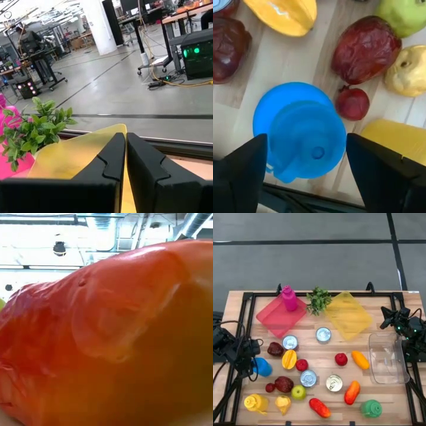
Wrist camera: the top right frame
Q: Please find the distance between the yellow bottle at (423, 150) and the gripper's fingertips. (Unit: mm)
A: Roughly 151 mm.
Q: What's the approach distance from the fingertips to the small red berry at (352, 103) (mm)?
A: Roughly 152 mm.
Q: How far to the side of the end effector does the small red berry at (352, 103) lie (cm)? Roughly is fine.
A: Right 7 cm.
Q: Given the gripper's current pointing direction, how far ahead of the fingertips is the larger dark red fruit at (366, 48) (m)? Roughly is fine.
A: Roughly 0.15 m.
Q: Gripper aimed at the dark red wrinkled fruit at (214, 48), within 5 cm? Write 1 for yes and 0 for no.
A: 0
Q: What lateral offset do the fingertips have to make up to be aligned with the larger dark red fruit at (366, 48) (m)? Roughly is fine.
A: Right 0.08 m.
